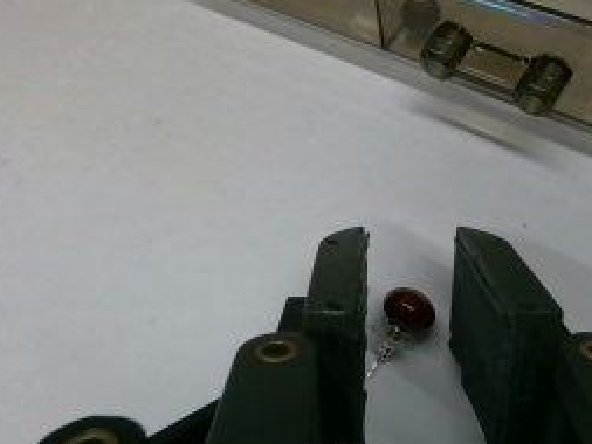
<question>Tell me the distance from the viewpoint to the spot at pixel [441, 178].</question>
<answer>12.4 cm</answer>
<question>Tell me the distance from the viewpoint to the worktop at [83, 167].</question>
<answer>15.4 cm</answer>
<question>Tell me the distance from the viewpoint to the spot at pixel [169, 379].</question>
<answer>11.7 cm</answer>
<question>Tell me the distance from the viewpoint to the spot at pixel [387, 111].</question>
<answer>13.7 cm</answer>
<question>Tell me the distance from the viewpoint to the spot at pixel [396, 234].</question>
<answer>12.0 cm</answer>
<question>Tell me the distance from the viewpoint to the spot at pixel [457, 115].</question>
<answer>13.1 cm</answer>
